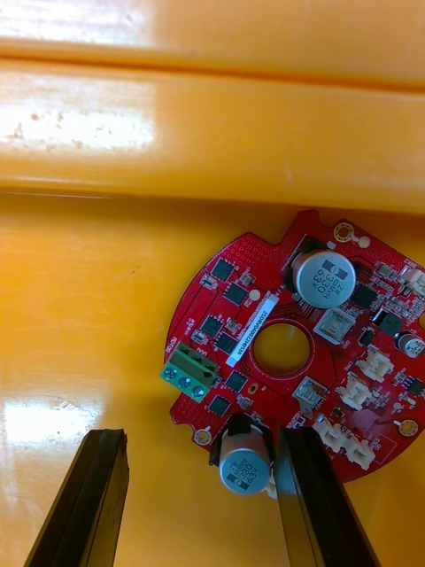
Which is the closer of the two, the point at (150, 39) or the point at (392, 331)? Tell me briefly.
The point at (150, 39) is closest.
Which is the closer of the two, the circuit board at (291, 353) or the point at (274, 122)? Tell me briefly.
The point at (274, 122) is closest.
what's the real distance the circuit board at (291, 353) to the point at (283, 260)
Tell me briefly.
They're about 3.2 cm apart.
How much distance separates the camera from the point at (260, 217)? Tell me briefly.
10.9 cm, roughly.
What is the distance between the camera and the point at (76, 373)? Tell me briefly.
I'd say 12.2 cm.
